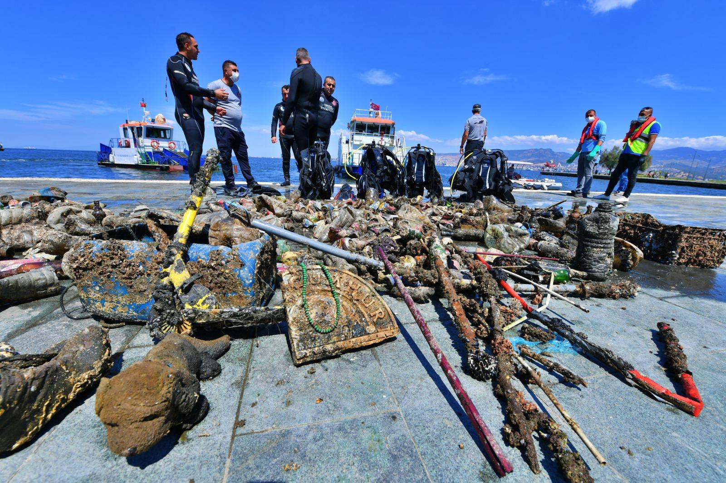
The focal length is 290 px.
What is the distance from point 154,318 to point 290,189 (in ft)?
25.2

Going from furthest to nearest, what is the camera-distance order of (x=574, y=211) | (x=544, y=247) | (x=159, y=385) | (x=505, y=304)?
(x=574, y=211) > (x=544, y=247) > (x=505, y=304) > (x=159, y=385)

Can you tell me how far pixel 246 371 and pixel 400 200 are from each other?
18.3 ft

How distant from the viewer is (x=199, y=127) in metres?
5.80

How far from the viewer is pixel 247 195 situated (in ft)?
21.4

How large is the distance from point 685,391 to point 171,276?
3326 millimetres

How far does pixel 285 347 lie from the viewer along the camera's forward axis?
2090 mm

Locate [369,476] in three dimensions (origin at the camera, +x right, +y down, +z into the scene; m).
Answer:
(0.03, 1.03, 1.27)

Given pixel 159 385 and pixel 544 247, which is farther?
pixel 544 247

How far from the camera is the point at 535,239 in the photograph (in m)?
4.99

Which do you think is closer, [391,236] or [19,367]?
[19,367]

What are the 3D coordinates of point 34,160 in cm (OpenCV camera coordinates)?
(-6479, -1598, 5762)

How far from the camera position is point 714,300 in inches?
122

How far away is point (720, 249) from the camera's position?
3961 mm

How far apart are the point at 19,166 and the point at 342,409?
58562 mm

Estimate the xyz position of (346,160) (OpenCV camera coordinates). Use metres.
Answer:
(-1.39, -7.03, 25.19)

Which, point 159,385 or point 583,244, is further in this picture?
point 583,244

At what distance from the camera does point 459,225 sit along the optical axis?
213 inches

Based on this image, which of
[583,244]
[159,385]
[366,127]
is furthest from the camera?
[366,127]

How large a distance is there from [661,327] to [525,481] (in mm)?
2028

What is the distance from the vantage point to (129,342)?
80.7 inches

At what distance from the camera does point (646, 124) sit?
785cm

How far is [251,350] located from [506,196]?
25.2 ft
